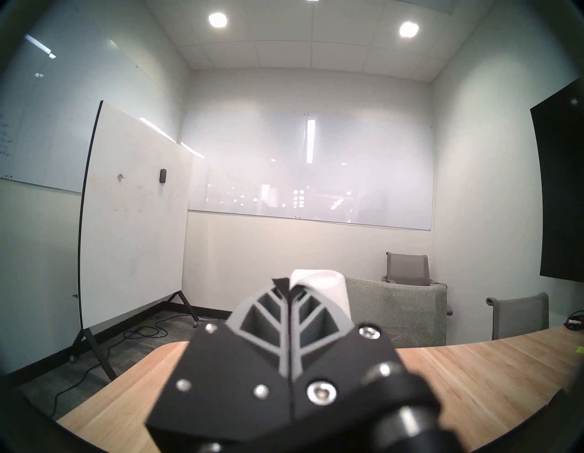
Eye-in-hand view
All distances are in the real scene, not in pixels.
Distance (point (448,407), point (167,54)) = 3.21 meters
point (167,54) range from camera = 2.02 meters
point (296,306) to point (324,99) dist = 2.78 meters
dist point (456,323) to point (365,53) = 2.78 meters
farther target (point (365,53), point (456,323)) = point (365,53)
point (448,407) depth (from camera) = 0.36 meters
point (365,17) camera distance = 1.64 meters
